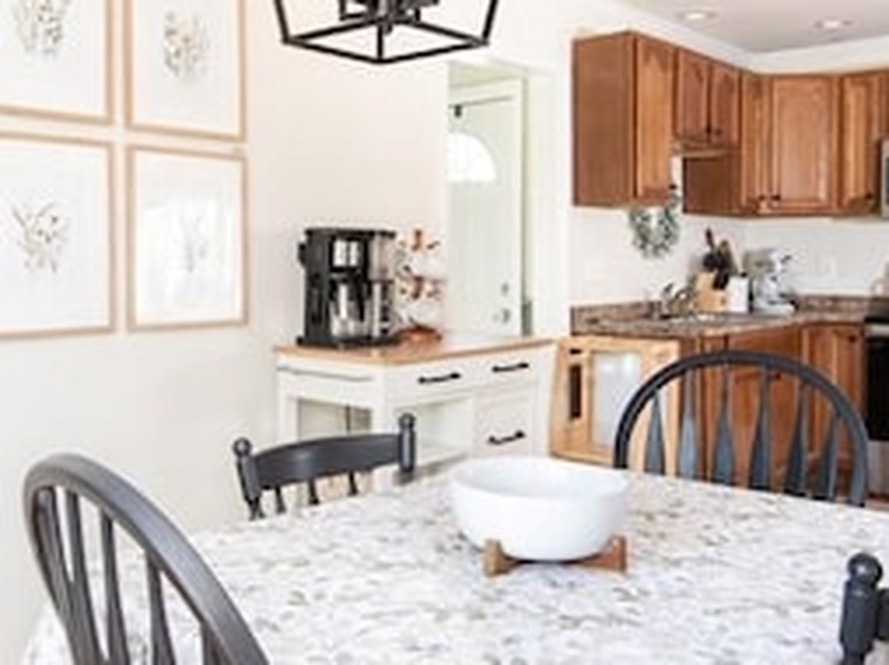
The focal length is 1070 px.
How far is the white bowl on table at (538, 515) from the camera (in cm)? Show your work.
Endpoints: (450, 506), (626, 506)
Actual size ≈ 24.8 cm
Apparent size = 626 - 450 = 176 px
Distance from the camera = focal length · actual size / apparent size = 1070 · 24.8 / 176 = 150.8 cm
